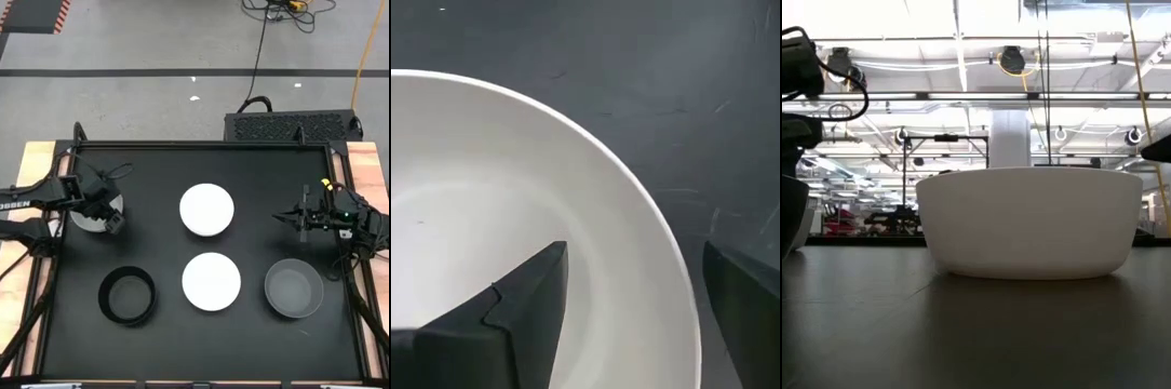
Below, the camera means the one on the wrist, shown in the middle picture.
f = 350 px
**Question:** By how much should the gripper move forward to bring its tips level with the white bowl at (419, 216)?
**Answer:** 0.034 metres.

**Question:** Should the jaws be shifted right to match up with the white bowl at (419, 216)? (yes/no)
**Answer:** No.

